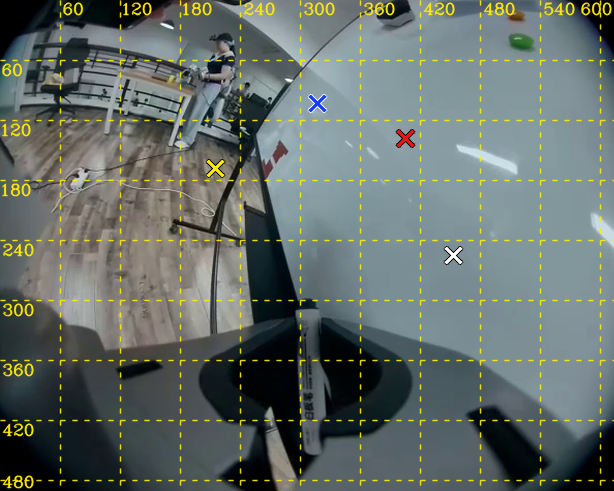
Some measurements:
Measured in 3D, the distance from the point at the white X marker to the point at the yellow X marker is 259.2cm.
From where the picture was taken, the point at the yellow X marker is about 193.9cm away.
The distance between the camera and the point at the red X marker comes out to 10.7cm.
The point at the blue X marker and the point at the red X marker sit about 26.0cm from each other.
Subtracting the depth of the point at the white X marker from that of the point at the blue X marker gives 18.4cm.
